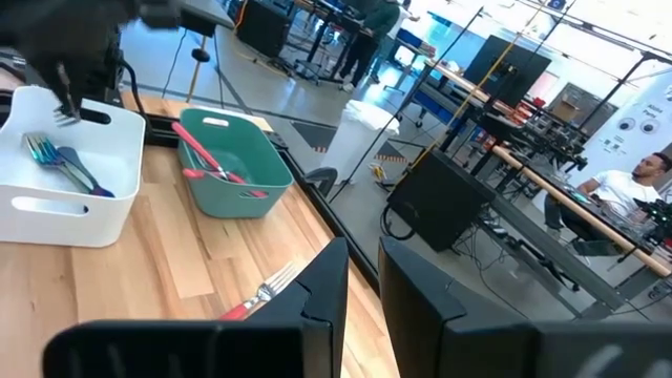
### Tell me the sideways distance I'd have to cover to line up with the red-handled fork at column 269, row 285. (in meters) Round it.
0.10 to the left

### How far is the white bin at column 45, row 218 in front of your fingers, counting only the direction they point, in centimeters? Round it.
21

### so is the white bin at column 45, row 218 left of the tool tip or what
Yep

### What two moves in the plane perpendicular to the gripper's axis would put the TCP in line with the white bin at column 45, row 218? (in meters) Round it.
0.30 to the left / 0.09 down

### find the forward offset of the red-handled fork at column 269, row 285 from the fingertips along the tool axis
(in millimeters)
287

